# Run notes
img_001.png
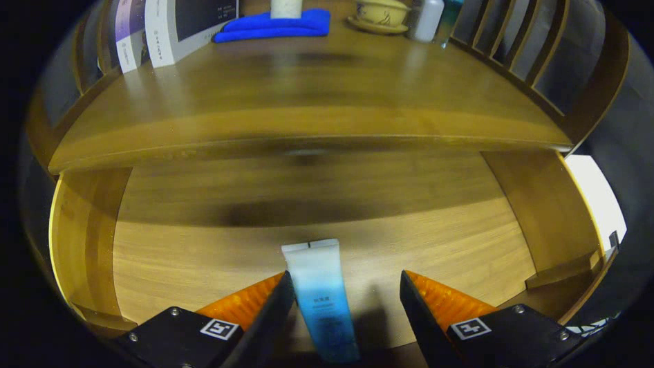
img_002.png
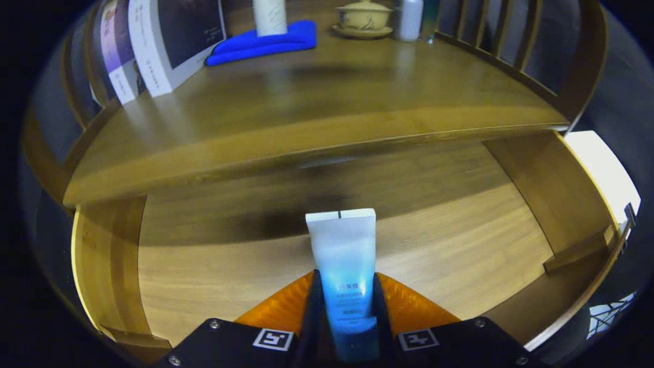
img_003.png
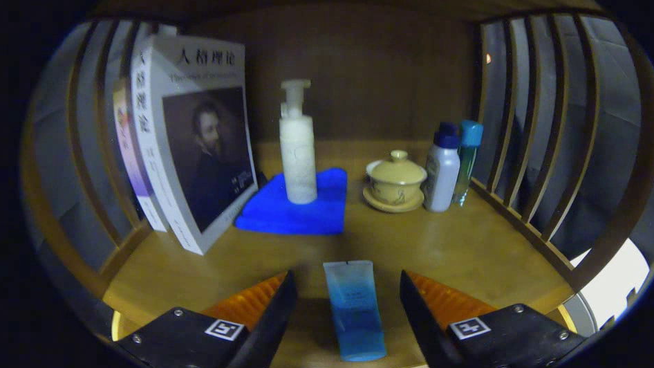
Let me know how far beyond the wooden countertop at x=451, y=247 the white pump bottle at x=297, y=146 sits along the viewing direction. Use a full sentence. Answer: Along the optical axis, the white pump bottle at x=297, y=146 is offset behind the wooden countertop at x=451, y=247 by 2.0 inches.
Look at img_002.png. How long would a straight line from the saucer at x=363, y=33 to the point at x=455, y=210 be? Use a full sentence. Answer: The direct distance between the saucer at x=363, y=33 and the point at x=455, y=210 works out to 11.0 inches.
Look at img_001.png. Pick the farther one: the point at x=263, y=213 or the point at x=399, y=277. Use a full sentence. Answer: From the camera's viewpoint, the farther of the point at x=263, y=213 and the point at x=399, y=277 is the point at x=263, y=213.
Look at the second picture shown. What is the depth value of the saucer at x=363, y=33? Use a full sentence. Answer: From the look of it, the saucer at x=363, y=33 is 9.3 inches from the camera.
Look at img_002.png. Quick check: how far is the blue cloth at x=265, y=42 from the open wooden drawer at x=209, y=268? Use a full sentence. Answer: The open wooden drawer at x=209, y=268 lies at a distance from the blue cloth at x=265, y=42 of about 11.2 inches.
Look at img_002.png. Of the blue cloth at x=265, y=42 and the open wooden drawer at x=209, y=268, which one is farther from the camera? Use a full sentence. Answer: Out of the open wooden drawer at x=209, y=268 and the blue cloth at x=265, y=42, the one further from the camera is the blue cloth.
